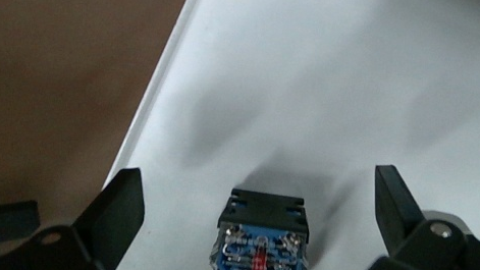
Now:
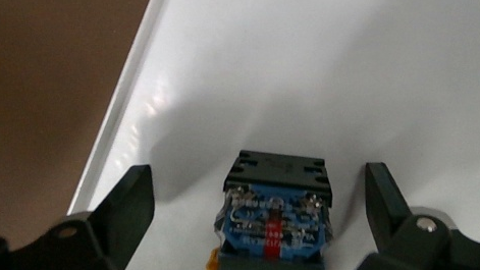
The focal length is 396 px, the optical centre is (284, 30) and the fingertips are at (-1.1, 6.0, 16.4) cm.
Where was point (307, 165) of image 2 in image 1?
[289, 205]
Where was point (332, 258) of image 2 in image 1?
out of view
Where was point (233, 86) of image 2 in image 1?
[227, 133]
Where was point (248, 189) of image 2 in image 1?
[239, 228]
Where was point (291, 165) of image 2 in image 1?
[276, 206]
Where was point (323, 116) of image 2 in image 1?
[303, 163]
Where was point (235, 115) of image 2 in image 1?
[228, 159]
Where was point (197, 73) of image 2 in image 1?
[195, 121]
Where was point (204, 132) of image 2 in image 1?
[200, 173]
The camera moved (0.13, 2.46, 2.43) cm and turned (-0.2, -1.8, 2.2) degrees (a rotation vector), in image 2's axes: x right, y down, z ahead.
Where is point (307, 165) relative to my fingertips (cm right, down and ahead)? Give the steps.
Same point in image 1: (289, 205)
Lens distortion: small
Corrected for the turn = (289, 205) rotated by (0.2, 1.8, -2.2) degrees = (308, 203)
Parallax in y = 203 − 165 = 38 px
Pixels from centre = 203 − 30 = 173 px
Depth = (focal length × move down − pixels from centre × move ahead) / parallax = (396 × 2.46 − 173 × 2.43) / 38 = (974.16 − 420.39) / 38 = 553.77 / 38 = 14.6 cm
Right of the camera = (x − centre x) × depth / focal length = (307 − 284) × 14.6 / 396 = 0.8 cm
Down from the camera = (y − centre y) × depth / focal length = (165 − 30) × 14.6 / 396 = 5.0 cm
From the fingertips = (right, down, depth) − fingertips = (0.8, 5.0, 14.6) − (-1.1, 6.0, 16.4) = (1.9, -1.0, -1.8) cm
Between the fingers? maybe
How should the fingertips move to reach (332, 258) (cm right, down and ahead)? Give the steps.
Same point in image 1: out of view, so can't triangulate
Estimated depth ≈ 15.9 cm
Right of the camera ≈ 2.0 cm
Down from the camera ≈ 9.3 cm
From the fingertips = (right, down, depth) − fingertips = (2.0, 9.3, 15.9) − (-1.1, 6.0, 16.4) = (3.1, 3.3, -0.5) cm
Between the fingers? no
